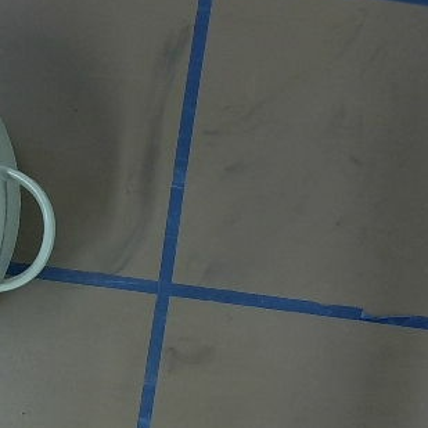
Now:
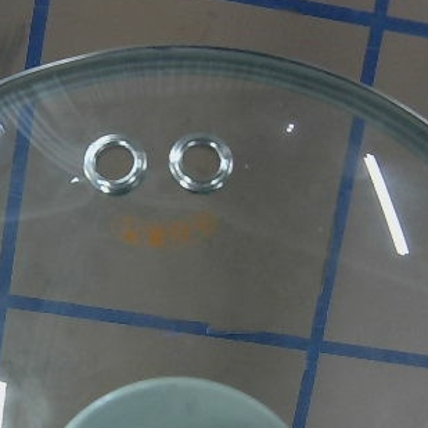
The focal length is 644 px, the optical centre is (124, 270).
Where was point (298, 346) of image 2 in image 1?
out of view
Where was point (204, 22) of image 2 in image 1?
[357, 19]
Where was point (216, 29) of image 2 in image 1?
[368, 26]
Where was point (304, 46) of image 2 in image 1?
out of view
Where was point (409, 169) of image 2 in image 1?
out of view
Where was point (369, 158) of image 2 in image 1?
out of view
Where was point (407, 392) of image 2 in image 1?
out of view
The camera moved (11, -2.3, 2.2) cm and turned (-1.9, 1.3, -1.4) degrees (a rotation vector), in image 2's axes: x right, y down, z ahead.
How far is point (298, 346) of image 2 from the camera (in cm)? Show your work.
Match in image 1: out of view, so can't triangulate
Depth: about 48.1 cm
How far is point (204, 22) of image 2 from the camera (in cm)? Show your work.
Match in image 1: (357, 19)
Lens distortion: small
Without the rotation = (357, 19) rotated by (1.9, -1.3, 1.4) degrees = (350, 2)
Shift in x = 350 - 204 = 146 px
Pixels from centre = 350 - 124 = 226 px
Depth = (focal length * move right - pixels from centre * move ahead) / shift = (644 * 11 - 226 * 2.2) / 146 = (7084 - 497.2) / 146 = 6586.8 / 146 = 45.1 cm
